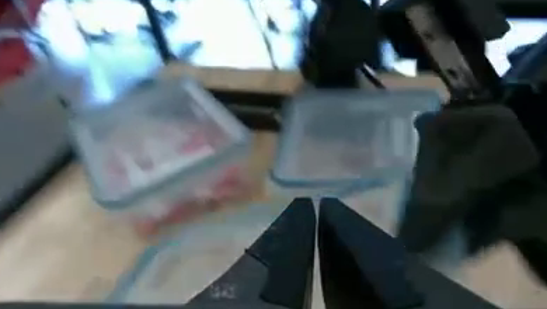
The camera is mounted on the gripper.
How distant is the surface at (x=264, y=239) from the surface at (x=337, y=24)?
About 45.6 cm, straight-line.
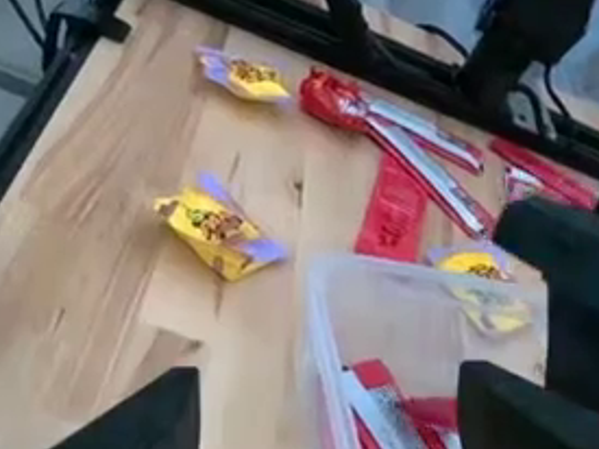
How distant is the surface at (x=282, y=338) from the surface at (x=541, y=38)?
About 39.6 cm, straight-line.
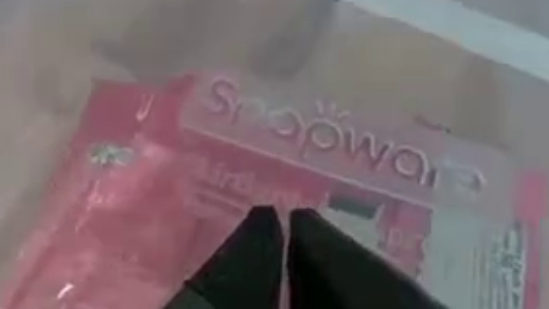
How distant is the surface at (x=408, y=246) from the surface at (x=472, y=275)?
About 1.5 cm, straight-line.
